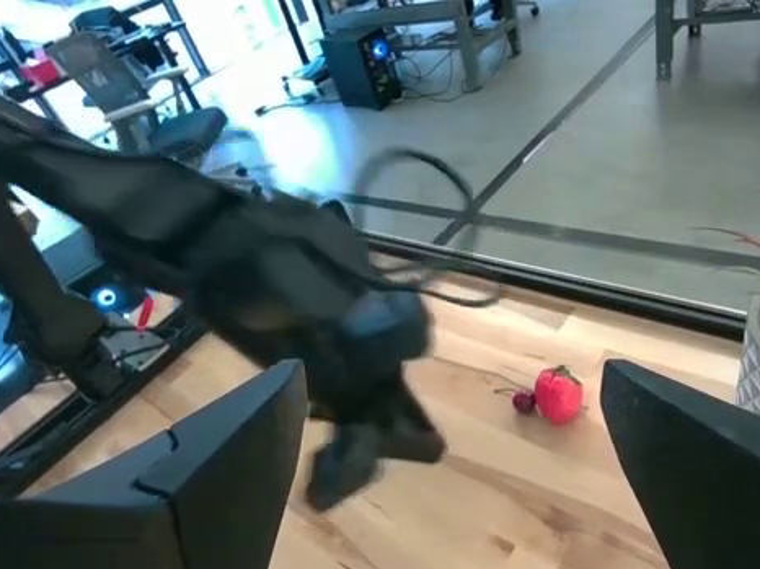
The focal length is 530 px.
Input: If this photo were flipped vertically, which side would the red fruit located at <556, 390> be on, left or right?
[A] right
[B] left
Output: [A] right
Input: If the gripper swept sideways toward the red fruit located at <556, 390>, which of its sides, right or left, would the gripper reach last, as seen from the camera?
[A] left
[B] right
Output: [B] right
